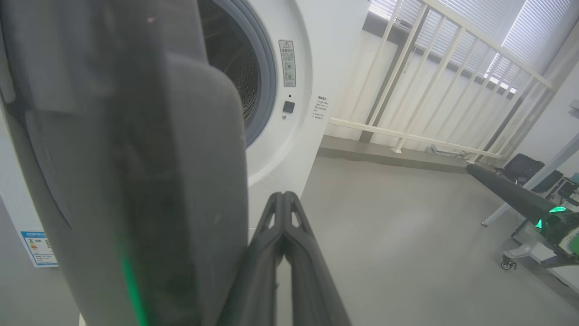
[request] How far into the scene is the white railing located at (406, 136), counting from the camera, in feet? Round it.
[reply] 6 ft
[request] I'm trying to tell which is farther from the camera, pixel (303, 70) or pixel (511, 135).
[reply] Pixel (511, 135)
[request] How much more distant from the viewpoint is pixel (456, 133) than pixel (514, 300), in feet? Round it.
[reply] 4 ft
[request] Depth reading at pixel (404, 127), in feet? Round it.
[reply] 6 ft
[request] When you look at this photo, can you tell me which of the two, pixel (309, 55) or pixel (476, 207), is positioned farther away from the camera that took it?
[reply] Pixel (476, 207)
